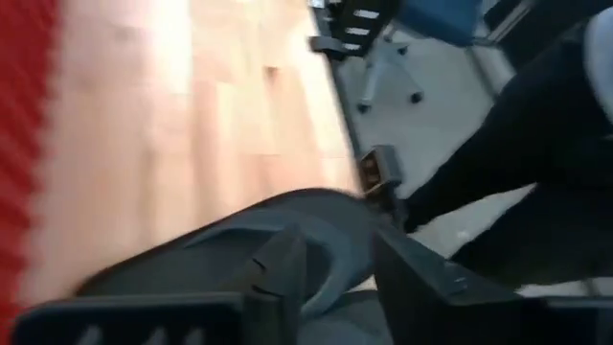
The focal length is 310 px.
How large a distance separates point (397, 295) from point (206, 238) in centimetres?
22.1

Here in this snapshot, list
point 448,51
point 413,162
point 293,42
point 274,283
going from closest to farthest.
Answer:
point 274,283, point 293,42, point 413,162, point 448,51

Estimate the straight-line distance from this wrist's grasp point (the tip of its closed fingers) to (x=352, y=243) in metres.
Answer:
0.18

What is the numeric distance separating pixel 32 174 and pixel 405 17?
1.42 meters

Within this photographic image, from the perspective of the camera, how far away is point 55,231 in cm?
25.0

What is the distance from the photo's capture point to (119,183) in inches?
11.32

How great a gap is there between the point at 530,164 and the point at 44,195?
0.82m

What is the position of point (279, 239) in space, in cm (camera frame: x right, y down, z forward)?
(-0.8, 1.8, 8.8)

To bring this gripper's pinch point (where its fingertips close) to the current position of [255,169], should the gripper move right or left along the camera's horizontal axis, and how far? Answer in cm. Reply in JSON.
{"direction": "left", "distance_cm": 6.9}

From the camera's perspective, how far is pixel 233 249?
0.27 metres

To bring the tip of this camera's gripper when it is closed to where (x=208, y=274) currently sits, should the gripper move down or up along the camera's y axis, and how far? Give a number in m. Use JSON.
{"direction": "down", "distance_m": 0.064}

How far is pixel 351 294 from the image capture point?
10.66 inches

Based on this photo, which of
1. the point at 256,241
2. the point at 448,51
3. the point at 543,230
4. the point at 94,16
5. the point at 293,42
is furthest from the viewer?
the point at 448,51

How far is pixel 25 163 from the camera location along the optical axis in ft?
0.78

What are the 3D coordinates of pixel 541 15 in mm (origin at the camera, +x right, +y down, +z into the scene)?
(1492, -1027, 1967)

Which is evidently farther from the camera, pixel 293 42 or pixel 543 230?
pixel 543 230

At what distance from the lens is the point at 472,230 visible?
1486 mm

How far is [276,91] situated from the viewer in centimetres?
39.9

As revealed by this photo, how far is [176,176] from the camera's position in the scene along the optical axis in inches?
12.17

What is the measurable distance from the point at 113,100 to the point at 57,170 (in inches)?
3.59

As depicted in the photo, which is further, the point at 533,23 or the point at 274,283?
the point at 533,23

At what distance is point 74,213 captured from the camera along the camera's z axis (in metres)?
0.26

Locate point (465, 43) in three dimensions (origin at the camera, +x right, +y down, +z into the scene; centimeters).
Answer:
(69.7, -59.1, 137.4)

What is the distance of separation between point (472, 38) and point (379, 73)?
0.55 meters

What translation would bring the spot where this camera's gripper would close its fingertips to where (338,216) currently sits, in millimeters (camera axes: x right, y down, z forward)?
(19, 21, 198)

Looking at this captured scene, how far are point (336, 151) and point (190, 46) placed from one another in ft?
0.75
